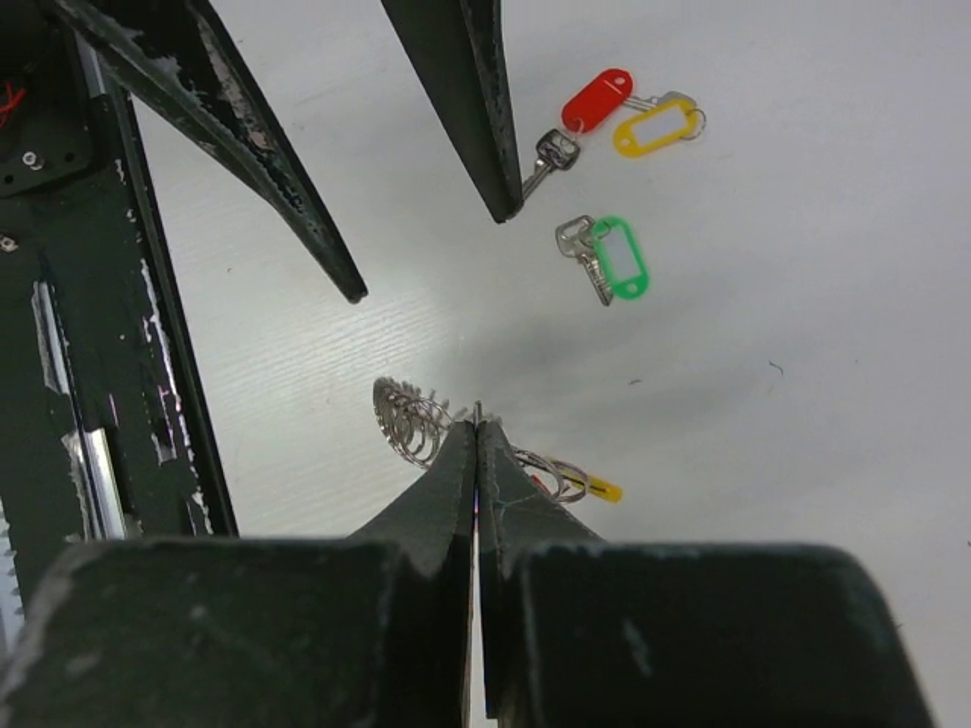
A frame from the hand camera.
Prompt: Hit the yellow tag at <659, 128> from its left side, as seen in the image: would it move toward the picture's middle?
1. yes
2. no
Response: 2

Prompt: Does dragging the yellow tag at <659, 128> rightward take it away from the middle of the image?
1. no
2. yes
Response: 2

